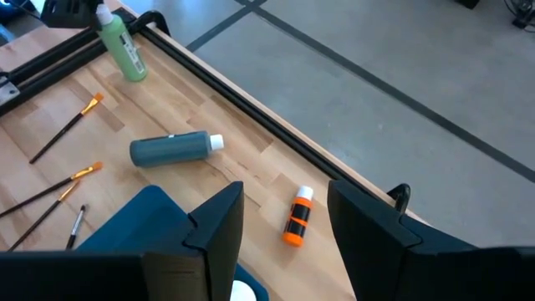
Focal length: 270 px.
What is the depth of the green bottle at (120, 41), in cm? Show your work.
Real span ≈ 5.2 cm
Edge pixels: (107, 49), (130, 36)
Apparent span = √((130 − 107)² + (49 − 36)²) = 26 px
Depth = focal length × real span / apparent span = 270 × 5.2 / 26 = 54.0 cm
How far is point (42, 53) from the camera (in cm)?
60.2
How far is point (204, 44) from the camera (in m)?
1.840
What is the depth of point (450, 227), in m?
1.339
